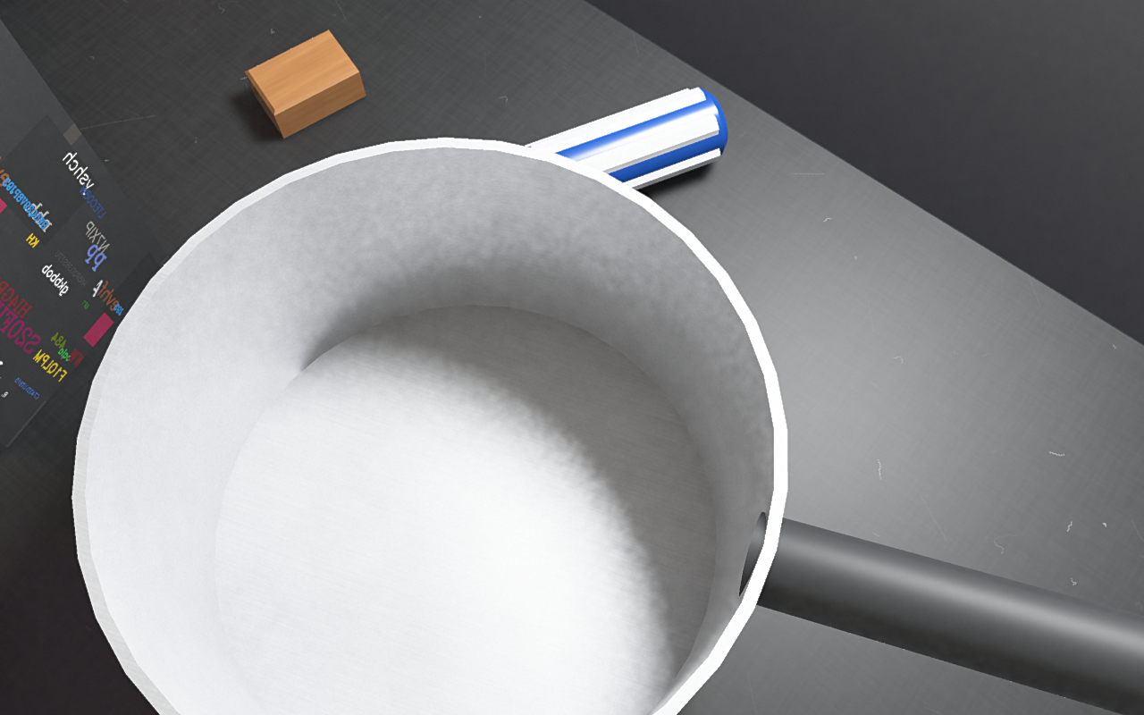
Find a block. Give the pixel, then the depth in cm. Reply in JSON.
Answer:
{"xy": [306, 83], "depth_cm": 39.3}

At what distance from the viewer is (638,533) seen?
0.339m

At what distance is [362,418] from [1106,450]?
0.247 metres

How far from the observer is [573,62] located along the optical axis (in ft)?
1.371

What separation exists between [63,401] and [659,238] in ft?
0.702

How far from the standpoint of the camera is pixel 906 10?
22.98 inches

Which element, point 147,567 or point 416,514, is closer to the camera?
point 147,567

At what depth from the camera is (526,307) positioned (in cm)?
36.8

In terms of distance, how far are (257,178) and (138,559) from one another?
0.560ft

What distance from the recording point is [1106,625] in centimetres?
22.7

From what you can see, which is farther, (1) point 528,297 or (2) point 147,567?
(1) point 528,297

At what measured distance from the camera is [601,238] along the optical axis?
12.15 inches

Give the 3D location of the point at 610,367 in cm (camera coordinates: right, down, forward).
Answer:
(1.3, 0.3, 36.2)

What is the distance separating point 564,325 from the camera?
36.8 cm

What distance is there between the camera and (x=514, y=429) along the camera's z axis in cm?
35.3

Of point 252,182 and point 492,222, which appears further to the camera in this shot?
point 252,182

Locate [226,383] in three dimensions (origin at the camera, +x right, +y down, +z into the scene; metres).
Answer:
(-0.105, 0.008, 0.324)

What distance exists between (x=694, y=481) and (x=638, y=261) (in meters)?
0.081
